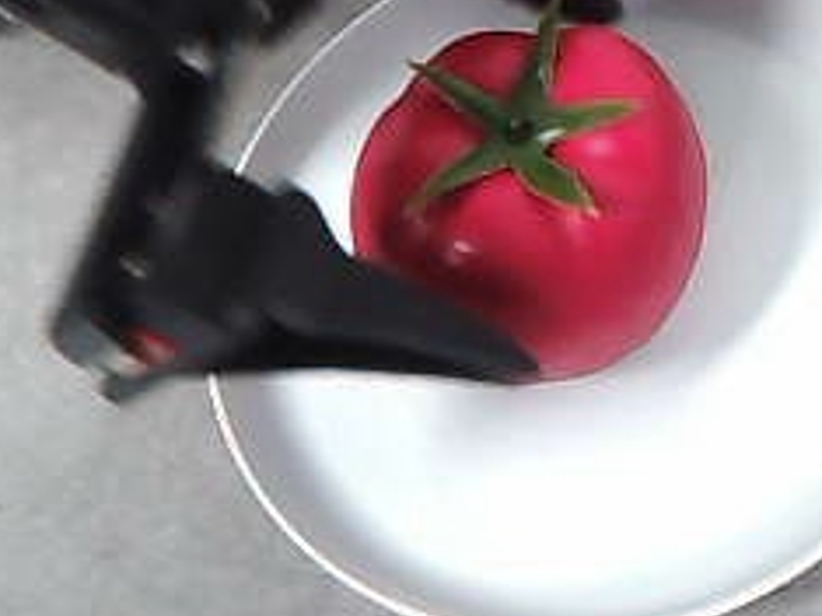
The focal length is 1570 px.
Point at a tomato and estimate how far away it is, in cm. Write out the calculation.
Position in the image: (529, 208)
Edge pixels: (406, 88), (690, 274)
Span in the image = √((690 - 406)² + (274 - 88)²) = 339 px
Actual span ≈ 7.4 cm
Distance = focal length · actual span / span in the image = 1570 · 7.4 / 339 = 34.3 cm
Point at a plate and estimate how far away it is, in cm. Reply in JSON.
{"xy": [802, 418], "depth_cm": 35.1}
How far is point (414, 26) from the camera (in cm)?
41.6
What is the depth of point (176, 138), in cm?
28.9
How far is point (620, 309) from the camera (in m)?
0.332
